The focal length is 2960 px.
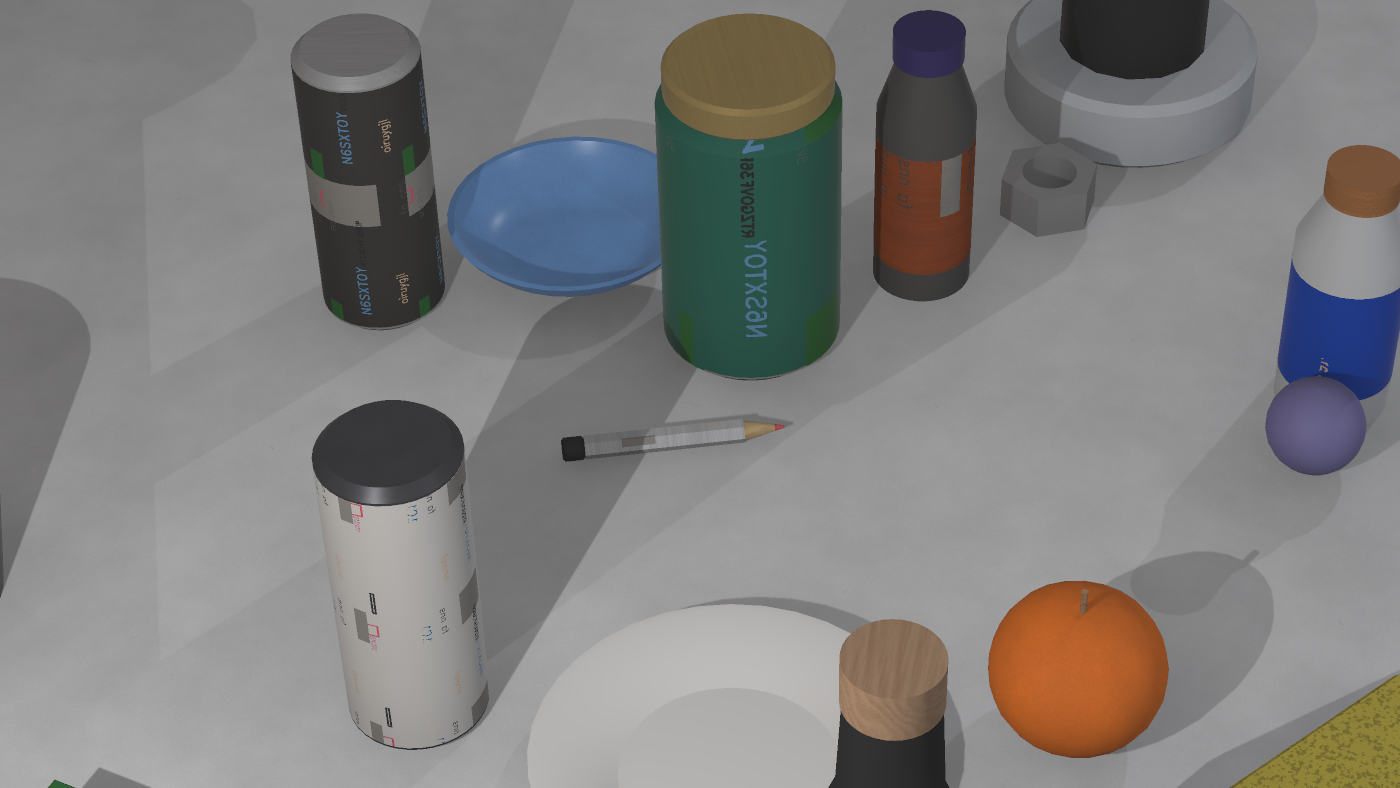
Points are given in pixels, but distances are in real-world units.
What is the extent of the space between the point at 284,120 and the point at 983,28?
1.115 feet

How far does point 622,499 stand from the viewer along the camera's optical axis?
119.9cm

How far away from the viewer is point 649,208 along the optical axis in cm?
132.8

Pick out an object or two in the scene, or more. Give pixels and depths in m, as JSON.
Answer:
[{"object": "nut", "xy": [1048, 189], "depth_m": 1.311}, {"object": "pencil", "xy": [663, 439], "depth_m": 1.214}]

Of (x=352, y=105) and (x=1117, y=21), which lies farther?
(x=1117, y=21)

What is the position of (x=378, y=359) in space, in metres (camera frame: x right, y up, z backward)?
(-0.137, 0.015, -1.267)

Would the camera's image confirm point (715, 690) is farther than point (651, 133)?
No

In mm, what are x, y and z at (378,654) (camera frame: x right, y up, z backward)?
(-115, -93, -1064)

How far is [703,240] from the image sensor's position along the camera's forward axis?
120.0 cm

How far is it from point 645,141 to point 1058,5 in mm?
205

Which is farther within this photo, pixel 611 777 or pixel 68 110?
pixel 68 110

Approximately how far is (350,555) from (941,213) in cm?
34.3

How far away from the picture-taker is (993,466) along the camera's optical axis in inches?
47.59

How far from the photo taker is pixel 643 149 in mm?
1337

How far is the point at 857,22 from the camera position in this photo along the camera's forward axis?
1.446m

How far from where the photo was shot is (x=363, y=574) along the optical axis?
1.037 m

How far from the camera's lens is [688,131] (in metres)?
1.174

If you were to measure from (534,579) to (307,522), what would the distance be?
3.90 inches
